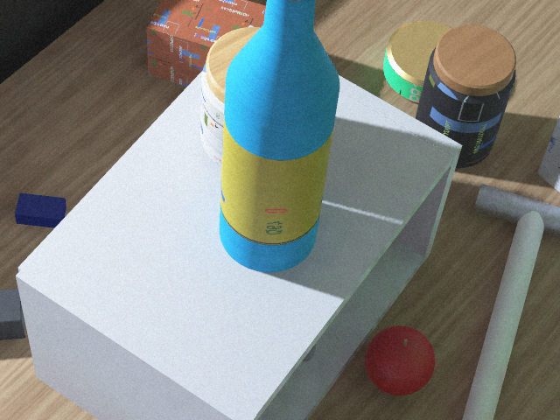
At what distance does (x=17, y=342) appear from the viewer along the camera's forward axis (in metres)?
1.187

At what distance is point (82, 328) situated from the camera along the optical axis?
3.343 ft

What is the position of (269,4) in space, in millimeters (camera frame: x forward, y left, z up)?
(828, 6, 125)

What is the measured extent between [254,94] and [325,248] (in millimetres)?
213

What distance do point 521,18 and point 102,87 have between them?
441 mm

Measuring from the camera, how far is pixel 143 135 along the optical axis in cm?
110.1

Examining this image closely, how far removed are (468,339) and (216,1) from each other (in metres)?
0.403

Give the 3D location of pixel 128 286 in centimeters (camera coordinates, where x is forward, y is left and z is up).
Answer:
(102.5, 11.4, -5.8)

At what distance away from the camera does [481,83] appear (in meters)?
1.210

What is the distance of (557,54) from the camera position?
1.401m

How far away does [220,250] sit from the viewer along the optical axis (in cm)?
104.7

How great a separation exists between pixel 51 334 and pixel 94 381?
0.053 m

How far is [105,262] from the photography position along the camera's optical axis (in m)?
1.035

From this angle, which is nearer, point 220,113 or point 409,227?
point 220,113

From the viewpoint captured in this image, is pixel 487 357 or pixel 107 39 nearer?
pixel 487 357

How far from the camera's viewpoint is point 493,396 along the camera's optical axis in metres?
1.161

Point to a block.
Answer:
[39,210]

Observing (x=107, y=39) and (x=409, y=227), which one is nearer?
(x=409, y=227)
